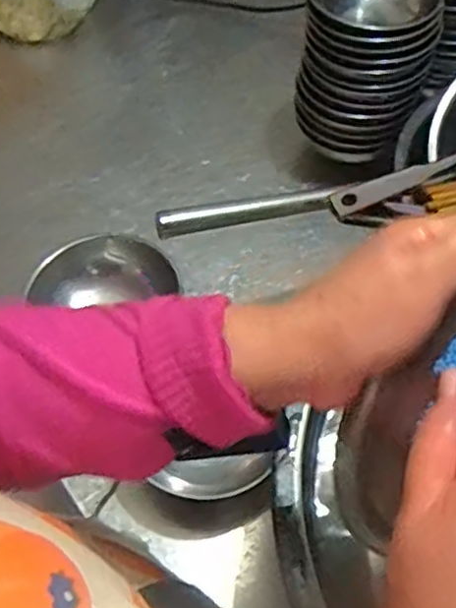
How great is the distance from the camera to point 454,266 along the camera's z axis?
312mm

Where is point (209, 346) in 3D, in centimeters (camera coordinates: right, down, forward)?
(-0.8, 2.0, 31.9)

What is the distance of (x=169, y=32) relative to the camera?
1.072 m

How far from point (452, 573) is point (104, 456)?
0.172 metres

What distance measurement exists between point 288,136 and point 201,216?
0.359 meters

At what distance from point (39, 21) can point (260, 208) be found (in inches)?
24.45

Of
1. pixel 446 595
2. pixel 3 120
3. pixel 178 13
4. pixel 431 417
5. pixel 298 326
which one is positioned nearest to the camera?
pixel 446 595

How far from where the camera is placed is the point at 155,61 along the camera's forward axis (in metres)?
1.039

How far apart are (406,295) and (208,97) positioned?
74.3 centimetres

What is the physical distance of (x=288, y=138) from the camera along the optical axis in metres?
0.951

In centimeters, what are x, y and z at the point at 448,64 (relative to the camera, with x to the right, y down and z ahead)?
(27.5, -29.9, 85.7)

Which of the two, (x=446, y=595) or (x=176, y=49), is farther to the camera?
(x=176, y=49)

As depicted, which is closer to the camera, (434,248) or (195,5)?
(434,248)

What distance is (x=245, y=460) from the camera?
2.116 ft

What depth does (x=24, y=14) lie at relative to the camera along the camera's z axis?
3.480 feet

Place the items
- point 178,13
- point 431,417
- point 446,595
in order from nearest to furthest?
point 446,595 < point 431,417 < point 178,13

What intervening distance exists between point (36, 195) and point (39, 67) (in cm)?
27.5

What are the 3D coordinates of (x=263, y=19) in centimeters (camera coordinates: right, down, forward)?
(5.5, -43.9, 105.5)

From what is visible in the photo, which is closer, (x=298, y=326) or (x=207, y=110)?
(x=298, y=326)

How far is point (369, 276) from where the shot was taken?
0.316 meters

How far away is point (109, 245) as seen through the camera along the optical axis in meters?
0.786

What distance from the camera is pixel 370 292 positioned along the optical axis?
314 millimetres

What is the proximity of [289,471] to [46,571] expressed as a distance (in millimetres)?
269
